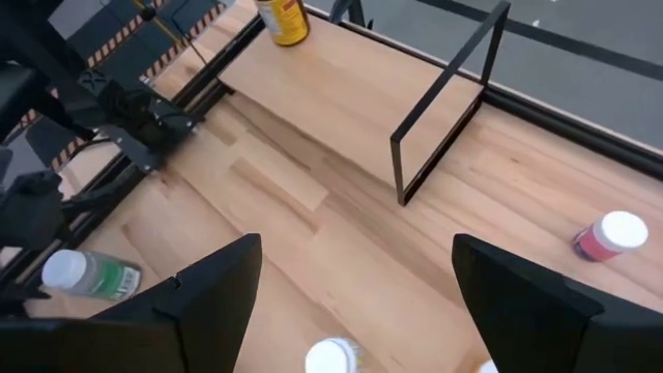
depth check: the spot at (636, 229) beyond the spot at (298, 207)?
Answer:
No
Find the depth of the pink-capped bottle at (611, 237). Roughly is fine.
Answer:
From where the picture was taken, the pink-capped bottle at (611, 237) is about 333 mm away.
How distant is the spot at (323, 187) from the pink-capped bottle at (611, 237)? Roughly is fine.
Answer:
The segment joining the pink-capped bottle at (611, 237) and the spot at (323, 187) has a length of 351 mm.
Can you measure the spot at (329, 42) to the spot at (280, 353)? Roughly is fine.
Answer:
Taking depth into account, the spot at (329, 42) and the spot at (280, 353) are 491 mm apart.
Depth of the spot at (280, 353) from the viewer? Roughly is fine.
Answer:
The spot at (280, 353) sits 441 mm from the camera.
